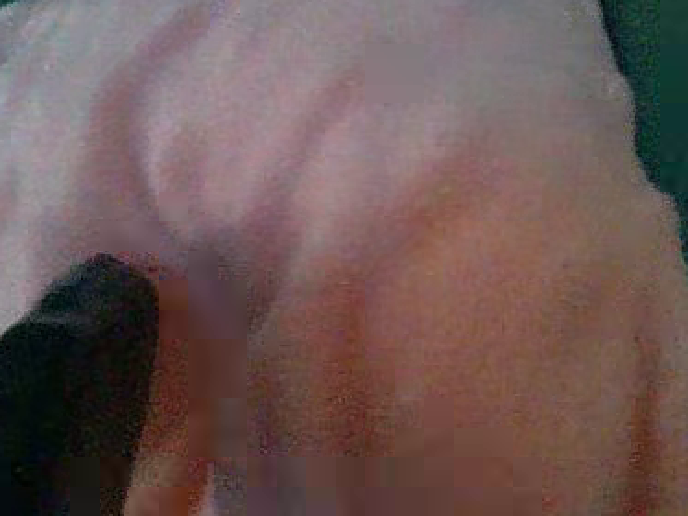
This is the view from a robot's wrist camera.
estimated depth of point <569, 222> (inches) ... 2.8
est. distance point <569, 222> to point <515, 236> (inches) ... 0.2
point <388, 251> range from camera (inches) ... 3.1
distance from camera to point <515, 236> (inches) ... 2.8
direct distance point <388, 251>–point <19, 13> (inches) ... 5.1
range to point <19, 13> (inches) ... 6.6
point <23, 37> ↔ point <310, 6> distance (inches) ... 3.3
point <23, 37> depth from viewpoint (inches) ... 6.2
